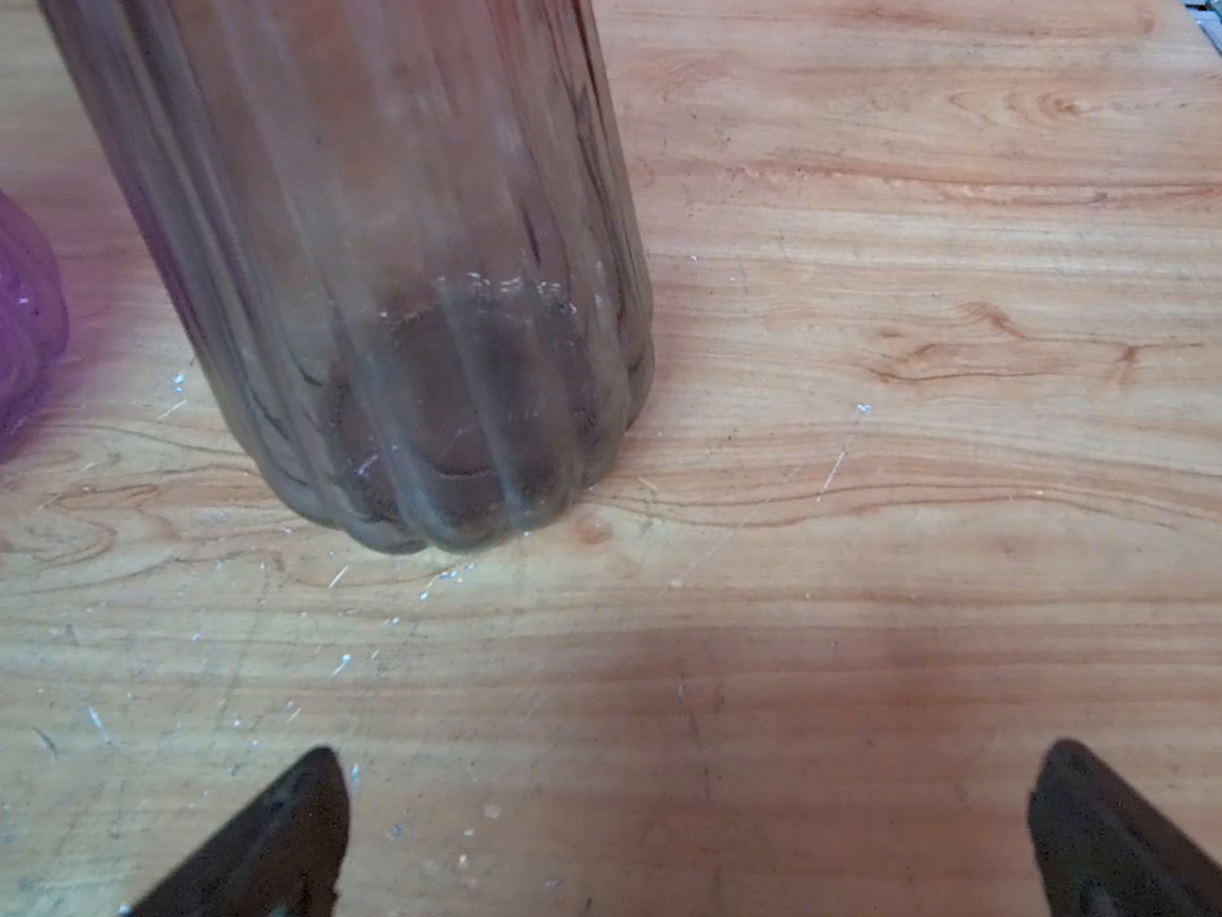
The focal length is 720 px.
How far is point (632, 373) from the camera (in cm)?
17.0
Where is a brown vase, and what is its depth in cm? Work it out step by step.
Position in the image: (357, 142)
Edge pixels: (112, 171), (604, 66)
Size in the image = √((604 − 112)² + (171 − 66)²) = 503 px
True size ≈ 7.8 cm
Distance = focal length × true size / size in the image = 720 × 7.8 / 503 = 11.2 cm
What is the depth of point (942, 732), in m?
0.161
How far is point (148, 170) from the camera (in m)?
0.109
